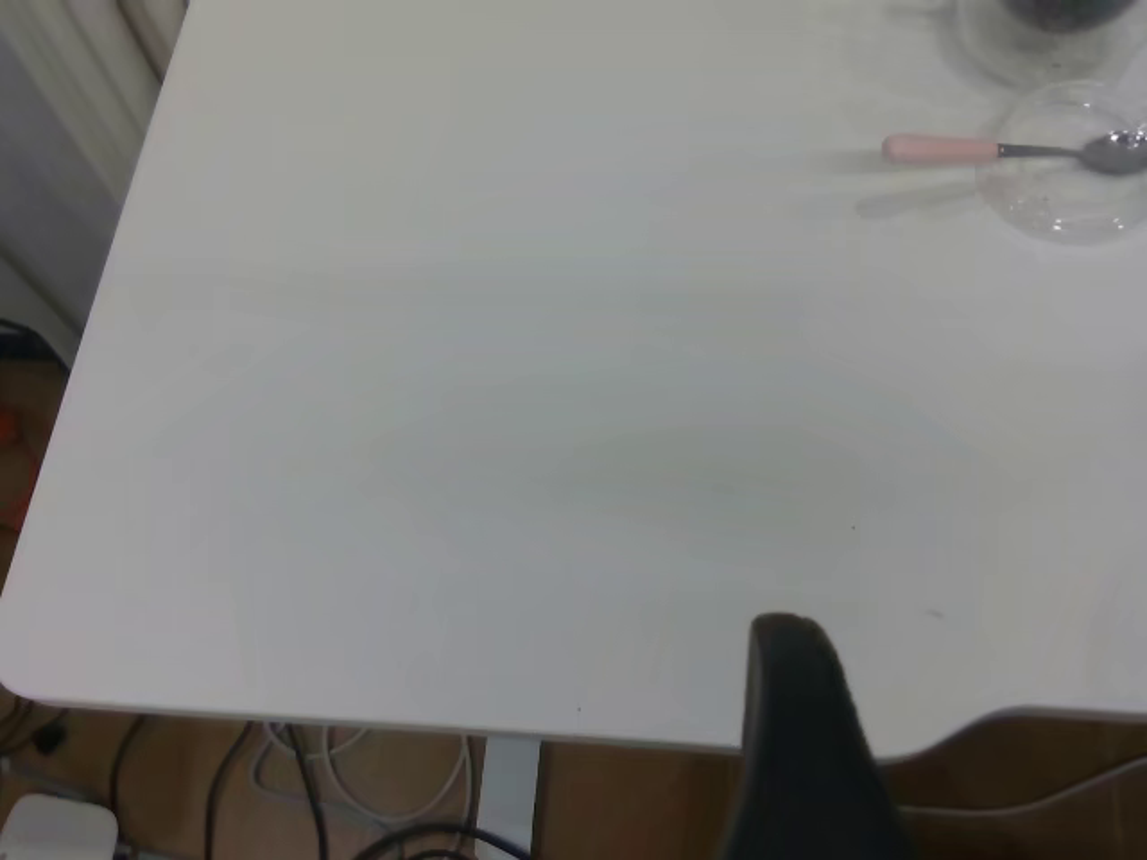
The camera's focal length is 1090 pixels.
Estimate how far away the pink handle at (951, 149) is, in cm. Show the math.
Actual span ≈ 5.6 cm
Edge pixels: (882, 149), (997, 149)
Apparent span = 997 − 882 = 115 px
Depth = focal length × actual span / apparent span = 1090 × 5.6 / 115 = 53.1 cm
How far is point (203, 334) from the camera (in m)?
0.554
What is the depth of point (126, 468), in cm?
52.7
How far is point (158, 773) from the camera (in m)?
1.265
